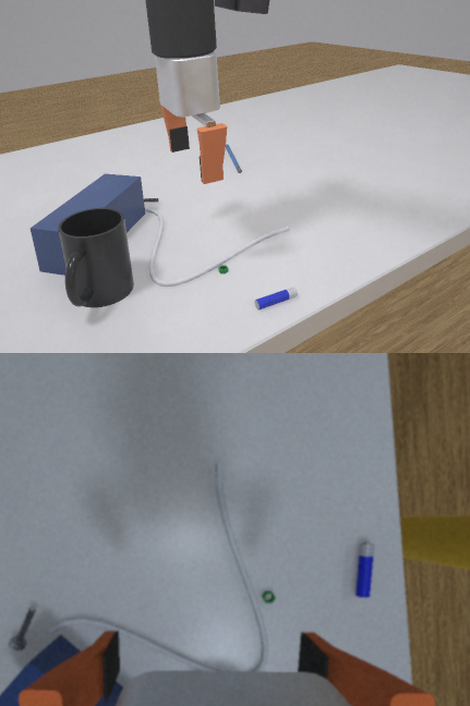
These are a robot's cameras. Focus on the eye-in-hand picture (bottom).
* **the bolt at (x=20, y=638) z distance from camera (millimeters):** 235
* **the battery at (x=364, y=570) range from camera (millimeters):** 276
* **depth at the spot at (x=450, y=702) (millimeters):** 1060
* **est. distance the spot at (x=179, y=558) to the bolt at (x=20, y=638) (millimeters):** 157
* **nearest to cam (the spot at (x=15, y=701)|the spot at (x=85, y=596)):** spot at (x=15, y=701)
* **the spot at (x=100, y=547) depth from viewpoint (millimeters):** 253
